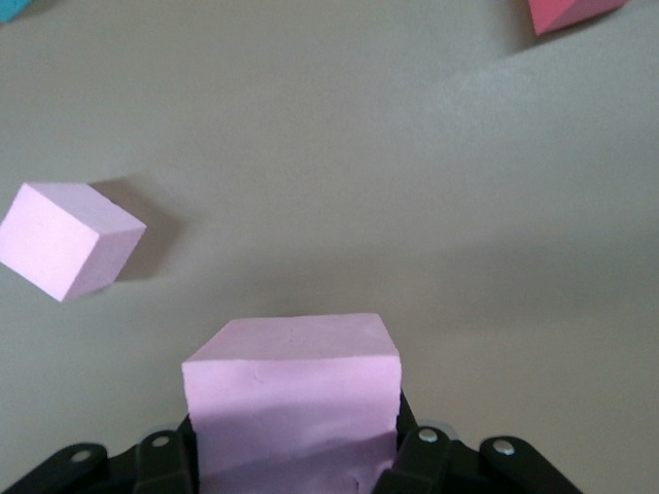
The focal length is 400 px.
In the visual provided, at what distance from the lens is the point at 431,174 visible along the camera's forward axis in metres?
0.295

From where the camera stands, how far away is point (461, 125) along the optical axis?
28.7cm

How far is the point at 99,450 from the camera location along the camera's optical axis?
0.348 ft

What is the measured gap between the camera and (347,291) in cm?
31.6

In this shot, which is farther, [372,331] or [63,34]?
[63,34]

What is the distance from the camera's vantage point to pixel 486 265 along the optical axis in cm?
30.2

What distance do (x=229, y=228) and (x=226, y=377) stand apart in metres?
0.215

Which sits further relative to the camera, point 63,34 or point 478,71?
point 63,34

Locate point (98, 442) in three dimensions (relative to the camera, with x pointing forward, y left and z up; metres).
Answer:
(0.360, 0.214, -0.177)

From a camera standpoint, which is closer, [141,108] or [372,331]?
[372,331]

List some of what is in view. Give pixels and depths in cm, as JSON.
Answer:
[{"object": "loose pink block", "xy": [67, 253], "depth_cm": 26.8}]

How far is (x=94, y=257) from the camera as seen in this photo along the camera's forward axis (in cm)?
27.6

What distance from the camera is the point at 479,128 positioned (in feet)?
0.939

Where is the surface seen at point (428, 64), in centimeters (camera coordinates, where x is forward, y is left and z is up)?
(28.2, -6.9, 13.1)

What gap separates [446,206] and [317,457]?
223mm

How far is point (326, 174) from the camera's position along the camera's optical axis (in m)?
0.302

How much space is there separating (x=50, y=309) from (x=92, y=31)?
231 millimetres
